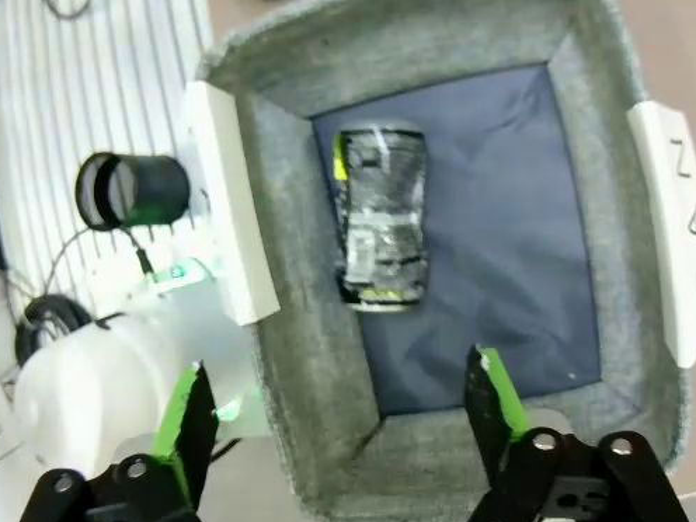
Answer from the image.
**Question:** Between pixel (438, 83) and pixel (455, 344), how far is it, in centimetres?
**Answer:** 16.3 cm

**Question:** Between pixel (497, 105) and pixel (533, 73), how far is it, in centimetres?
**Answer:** 3.1 cm

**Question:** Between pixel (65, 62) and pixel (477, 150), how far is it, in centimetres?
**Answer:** 54.1 cm

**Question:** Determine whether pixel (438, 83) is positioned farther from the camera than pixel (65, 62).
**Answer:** no

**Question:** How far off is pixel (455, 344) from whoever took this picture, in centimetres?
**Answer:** 31.7 cm or so.

